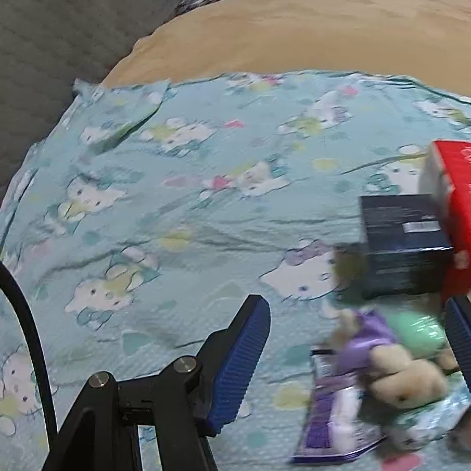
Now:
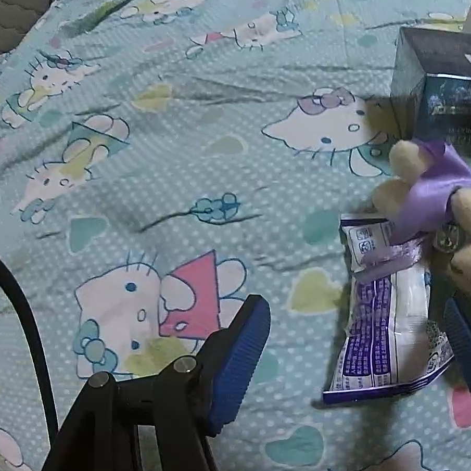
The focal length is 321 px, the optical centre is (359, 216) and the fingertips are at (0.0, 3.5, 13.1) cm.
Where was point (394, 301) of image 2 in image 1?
[335, 408]
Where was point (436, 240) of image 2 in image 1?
[367, 371]
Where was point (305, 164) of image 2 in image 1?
[288, 309]
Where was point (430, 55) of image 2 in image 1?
[376, 230]
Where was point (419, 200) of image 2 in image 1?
[351, 351]
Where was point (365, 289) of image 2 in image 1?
[321, 398]
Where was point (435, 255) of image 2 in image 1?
[368, 379]
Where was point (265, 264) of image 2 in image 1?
[260, 378]
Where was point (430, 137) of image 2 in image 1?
[377, 287]
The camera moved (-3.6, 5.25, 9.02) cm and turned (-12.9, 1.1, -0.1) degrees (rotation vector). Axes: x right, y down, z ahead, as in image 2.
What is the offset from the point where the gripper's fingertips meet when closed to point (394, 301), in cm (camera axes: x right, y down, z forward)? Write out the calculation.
In image 1: (335, 408)
Lens distortion: too large to triangulate
Depth ≈ 13.4 cm
Right of the camera ≈ 1.5 cm
Down from the camera ≈ 3.7 cm
From the fingertips = (right, down, depth) - fingertips = (1.5, 3.7, 13.4) - (0.0, 3.5, 13.1) = (1.5, 0.2, 0.3) cm
Between the fingers? yes
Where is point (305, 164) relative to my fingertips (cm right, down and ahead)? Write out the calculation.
In image 1: (288, 309)
Lens distortion: too large to triangulate
Depth ≈ 19.8 cm
Right of the camera = (x - centre x) * depth / focal length = (305 - 359) * 19.8 / 321 = -3.3 cm
Down from the camera = (y - centre y) * depth / focal length = (164 - 216) * 19.8 / 321 = -3.2 cm
From the fingertips = (right, down, depth) - fingertips = (-3.3, -3.2, 19.8) - (0.0, 3.5, 13.1) = (-3.3, -6.7, 6.7) cm
Between the fingers? no
